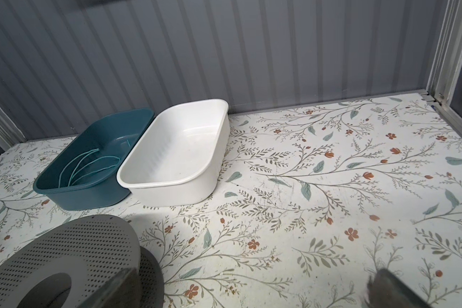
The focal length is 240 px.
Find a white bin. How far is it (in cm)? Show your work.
Location: (169, 171)
Endpoints: (147, 204), (222, 99)
Size in pixels = √((222 - 147)² + (204 - 99)²) = 129 px
Physical size ≈ 25.0 cm
Depth = focal length × physical size / size in pixels = 240 × 25.0 / 129 = 46.5 cm
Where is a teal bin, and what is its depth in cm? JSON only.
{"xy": [80, 172], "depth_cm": 50.1}
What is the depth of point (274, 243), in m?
0.316
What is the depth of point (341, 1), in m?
0.473
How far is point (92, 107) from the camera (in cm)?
67.9
